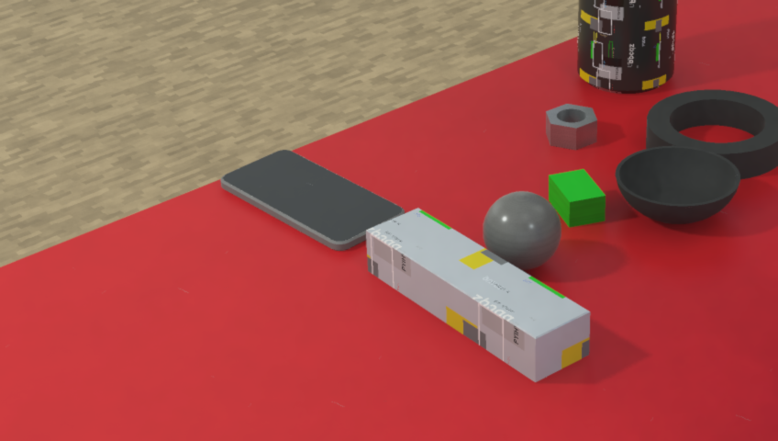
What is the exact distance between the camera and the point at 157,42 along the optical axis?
3.277 meters

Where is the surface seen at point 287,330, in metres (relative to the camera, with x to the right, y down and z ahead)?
(-0.070, 0.076, 1.222)

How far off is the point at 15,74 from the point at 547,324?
7.208ft

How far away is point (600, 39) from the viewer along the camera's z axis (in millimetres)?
1493

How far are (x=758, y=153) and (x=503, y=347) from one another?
322 mm

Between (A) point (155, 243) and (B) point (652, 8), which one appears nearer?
(A) point (155, 243)

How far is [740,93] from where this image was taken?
1456 mm

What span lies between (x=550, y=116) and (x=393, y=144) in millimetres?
131

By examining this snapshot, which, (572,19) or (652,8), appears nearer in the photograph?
(652,8)

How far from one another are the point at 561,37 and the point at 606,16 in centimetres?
176.5

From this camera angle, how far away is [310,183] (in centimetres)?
138.4

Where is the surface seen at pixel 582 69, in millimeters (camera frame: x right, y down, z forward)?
(168, -131, 1528)

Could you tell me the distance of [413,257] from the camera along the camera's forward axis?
4.034 feet

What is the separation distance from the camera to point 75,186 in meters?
2.814

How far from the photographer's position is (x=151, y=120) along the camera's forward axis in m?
3.002

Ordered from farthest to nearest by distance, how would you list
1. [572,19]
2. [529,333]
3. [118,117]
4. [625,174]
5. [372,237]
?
[572,19] → [118,117] → [625,174] → [372,237] → [529,333]

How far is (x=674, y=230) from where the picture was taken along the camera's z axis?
51.89 inches

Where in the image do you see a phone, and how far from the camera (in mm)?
(310,198), 1363 mm

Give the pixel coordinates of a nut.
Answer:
(571,127)
